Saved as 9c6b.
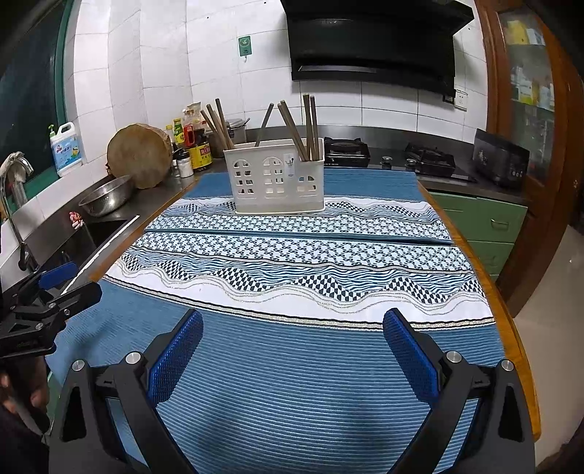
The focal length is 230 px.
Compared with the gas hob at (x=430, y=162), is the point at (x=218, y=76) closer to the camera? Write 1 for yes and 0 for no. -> 0
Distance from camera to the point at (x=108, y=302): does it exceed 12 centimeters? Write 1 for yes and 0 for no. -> 1
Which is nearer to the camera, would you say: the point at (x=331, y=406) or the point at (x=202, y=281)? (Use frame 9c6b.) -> point at (x=331, y=406)
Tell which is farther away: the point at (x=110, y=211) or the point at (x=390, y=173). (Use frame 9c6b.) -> point at (x=110, y=211)
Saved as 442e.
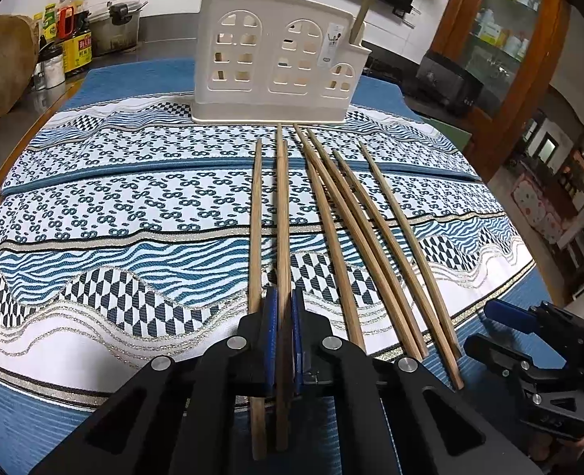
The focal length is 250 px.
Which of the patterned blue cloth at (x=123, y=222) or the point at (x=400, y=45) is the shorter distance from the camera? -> patterned blue cloth at (x=123, y=222)
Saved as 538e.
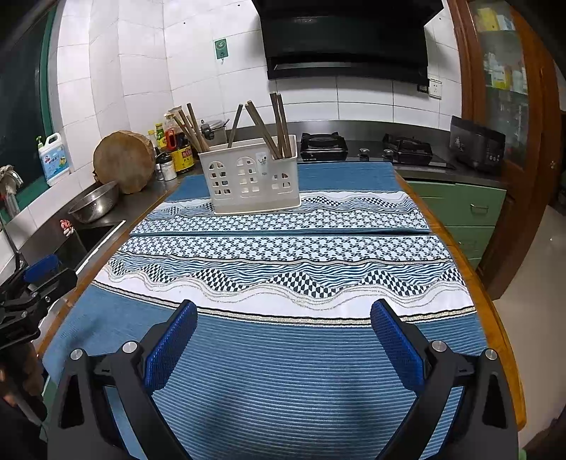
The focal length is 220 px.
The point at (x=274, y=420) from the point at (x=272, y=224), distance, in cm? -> 32.3
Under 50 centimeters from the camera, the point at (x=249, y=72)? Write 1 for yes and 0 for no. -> 0
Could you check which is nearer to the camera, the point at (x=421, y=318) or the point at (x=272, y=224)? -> point at (x=421, y=318)
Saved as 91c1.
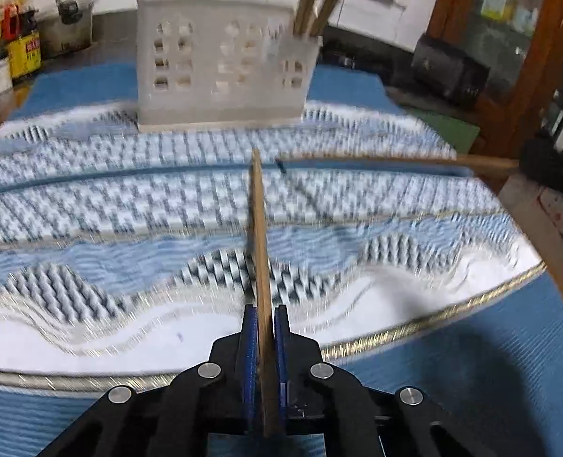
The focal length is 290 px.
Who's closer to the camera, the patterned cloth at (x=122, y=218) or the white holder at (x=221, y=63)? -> patterned cloth
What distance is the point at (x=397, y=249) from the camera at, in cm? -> 21.8
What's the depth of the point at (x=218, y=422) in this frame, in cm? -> 6.2
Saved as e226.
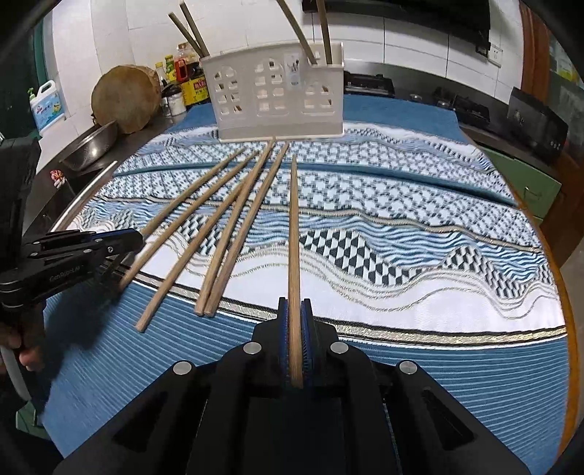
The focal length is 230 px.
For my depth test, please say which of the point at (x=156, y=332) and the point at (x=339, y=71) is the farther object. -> point at (x=339, y=71)
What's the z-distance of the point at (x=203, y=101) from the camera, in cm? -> 69.2
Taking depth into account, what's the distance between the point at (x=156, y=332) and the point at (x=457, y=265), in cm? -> 23.2
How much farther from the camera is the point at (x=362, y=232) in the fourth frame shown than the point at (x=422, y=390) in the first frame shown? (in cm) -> 16.3
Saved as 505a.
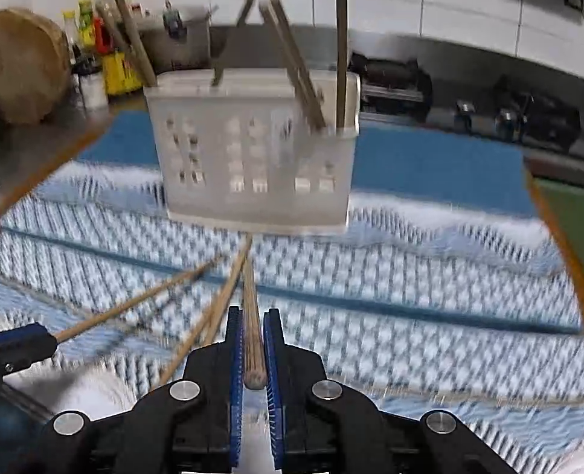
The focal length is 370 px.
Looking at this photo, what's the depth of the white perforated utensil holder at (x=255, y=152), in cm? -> 32.1
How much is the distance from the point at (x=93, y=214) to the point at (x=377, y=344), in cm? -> 33.3
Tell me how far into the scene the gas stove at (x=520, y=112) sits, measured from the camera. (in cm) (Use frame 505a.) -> 76.5
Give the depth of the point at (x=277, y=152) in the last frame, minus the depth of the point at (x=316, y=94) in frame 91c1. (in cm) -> -10.7
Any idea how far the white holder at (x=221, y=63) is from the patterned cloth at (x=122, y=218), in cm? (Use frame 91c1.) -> 17.1
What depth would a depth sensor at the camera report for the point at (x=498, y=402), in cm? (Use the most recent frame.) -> 22.7
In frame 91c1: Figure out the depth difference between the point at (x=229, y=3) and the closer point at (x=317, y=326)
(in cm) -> 3.8
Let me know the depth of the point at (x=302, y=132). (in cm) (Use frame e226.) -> 28.5
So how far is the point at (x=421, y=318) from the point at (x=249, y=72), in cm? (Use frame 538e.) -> 130.2
